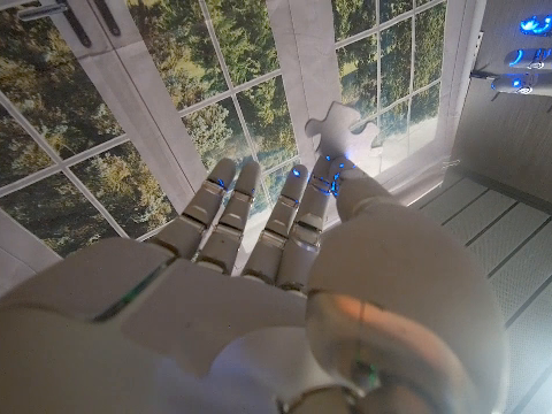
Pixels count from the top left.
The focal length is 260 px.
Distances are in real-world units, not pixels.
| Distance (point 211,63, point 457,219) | 74.3 in. |
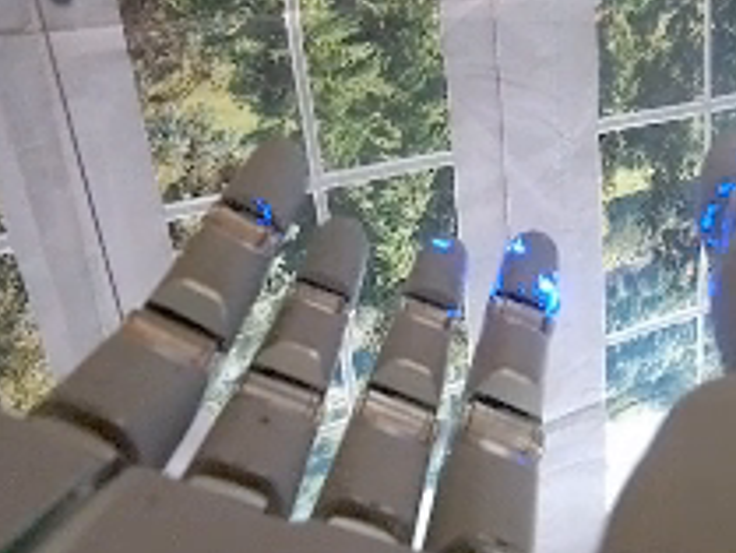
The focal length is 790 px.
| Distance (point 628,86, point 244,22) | 13.4 in. |
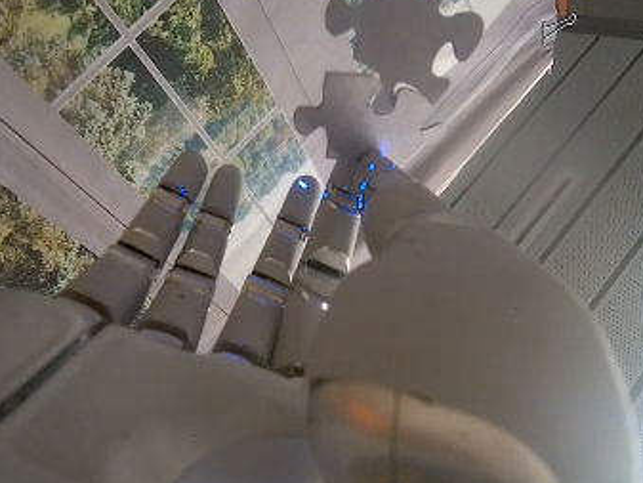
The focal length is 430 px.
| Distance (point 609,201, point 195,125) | 59.9 in. |
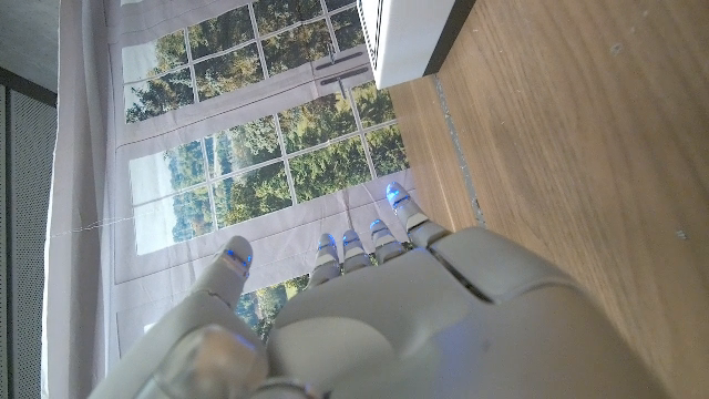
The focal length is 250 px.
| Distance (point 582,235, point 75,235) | 35.0 in. |
